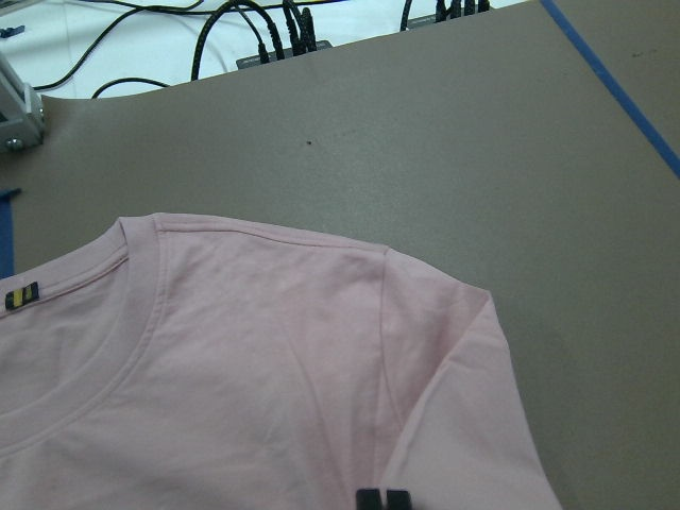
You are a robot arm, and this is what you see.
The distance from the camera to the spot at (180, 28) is 51.2 cm.
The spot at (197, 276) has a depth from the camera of 27.0 cm.
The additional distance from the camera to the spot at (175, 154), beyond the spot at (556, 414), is 7.2 cm.
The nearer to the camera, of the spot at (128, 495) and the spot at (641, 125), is the spot at (128, 495).
